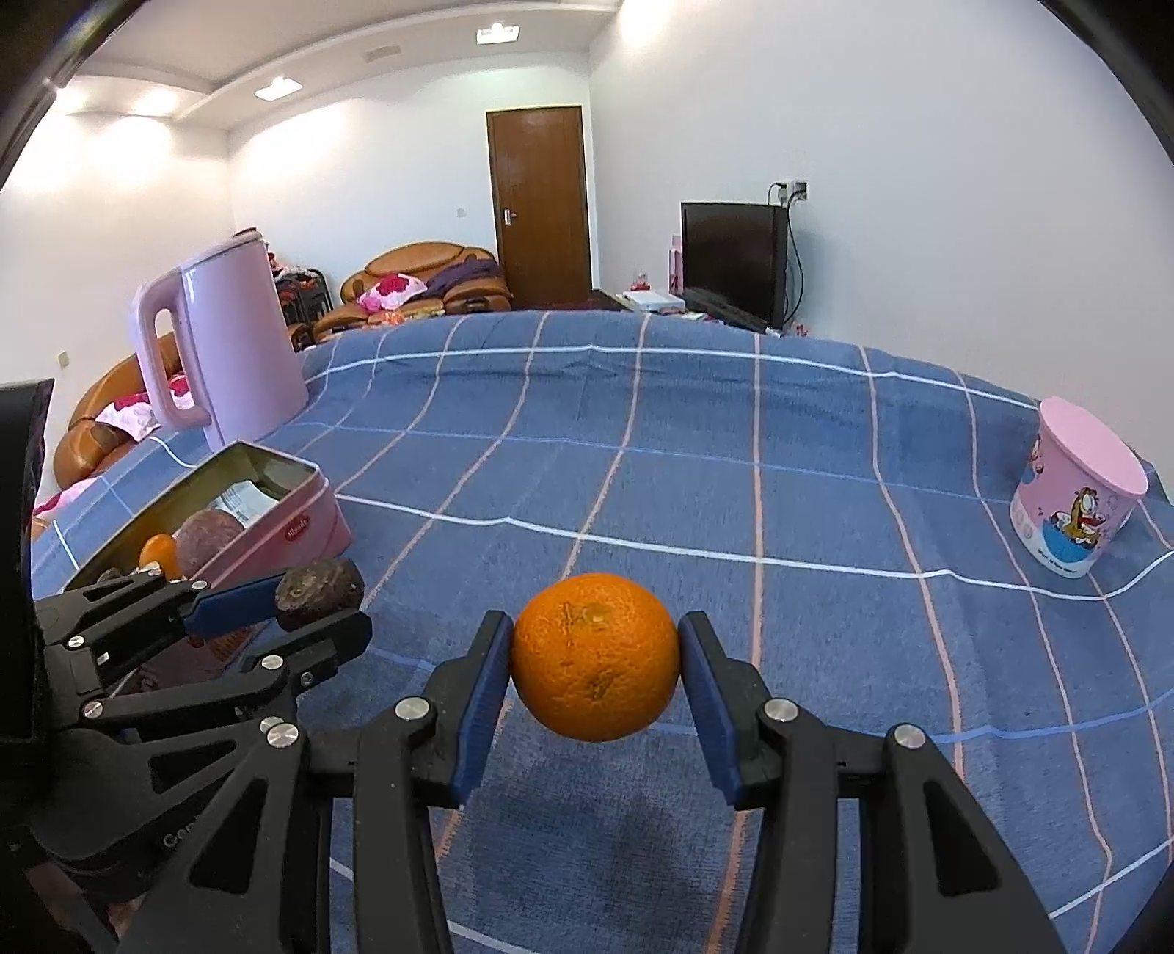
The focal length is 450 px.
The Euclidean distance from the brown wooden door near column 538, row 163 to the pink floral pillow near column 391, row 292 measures 1872mm.
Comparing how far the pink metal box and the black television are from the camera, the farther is the black television.
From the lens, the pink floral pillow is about 2902mm away.
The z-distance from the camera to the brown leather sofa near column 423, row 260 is 3176mm.
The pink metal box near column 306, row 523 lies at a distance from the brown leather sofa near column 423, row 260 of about 3822mm.
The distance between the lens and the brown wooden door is 3248mm.
